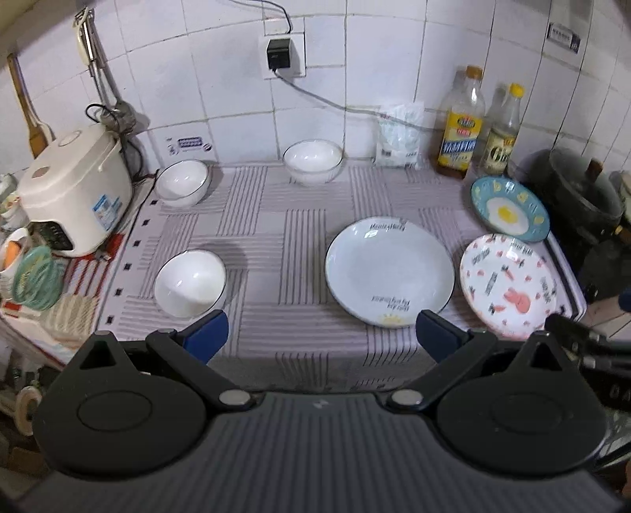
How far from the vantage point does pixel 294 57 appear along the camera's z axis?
465mm

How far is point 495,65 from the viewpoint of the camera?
1.489ft

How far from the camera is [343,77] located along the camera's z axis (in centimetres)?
50.8

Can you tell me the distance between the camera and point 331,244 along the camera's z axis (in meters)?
0.456

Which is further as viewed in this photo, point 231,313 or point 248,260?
point 248,260

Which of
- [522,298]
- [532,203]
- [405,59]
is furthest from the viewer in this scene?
[532,203]

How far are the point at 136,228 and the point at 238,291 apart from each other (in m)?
0.288

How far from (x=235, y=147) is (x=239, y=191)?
0.121m

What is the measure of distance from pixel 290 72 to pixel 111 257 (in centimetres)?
50.7

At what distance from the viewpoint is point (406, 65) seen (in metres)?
0.482

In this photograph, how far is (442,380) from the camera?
0.065 meters

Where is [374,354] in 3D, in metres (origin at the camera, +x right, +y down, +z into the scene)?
(0.075, 0.150, 0.380)

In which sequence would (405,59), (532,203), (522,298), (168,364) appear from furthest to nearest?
(532,203) → (405,59) → (522,298) → (168,364)

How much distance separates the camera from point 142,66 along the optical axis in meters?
0.439

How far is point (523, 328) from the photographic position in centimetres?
36.5

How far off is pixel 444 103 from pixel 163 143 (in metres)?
0.640

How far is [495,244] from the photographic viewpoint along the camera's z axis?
0.458m

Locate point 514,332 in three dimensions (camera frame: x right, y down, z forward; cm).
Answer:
(29.2, 13.2, 35.8)

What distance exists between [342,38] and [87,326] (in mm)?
699

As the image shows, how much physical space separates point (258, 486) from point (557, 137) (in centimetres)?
91.1

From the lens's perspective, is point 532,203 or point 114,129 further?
point 532,203

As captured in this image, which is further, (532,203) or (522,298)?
(532,203)

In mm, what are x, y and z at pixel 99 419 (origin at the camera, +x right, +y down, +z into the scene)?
(-48, 38, 42)
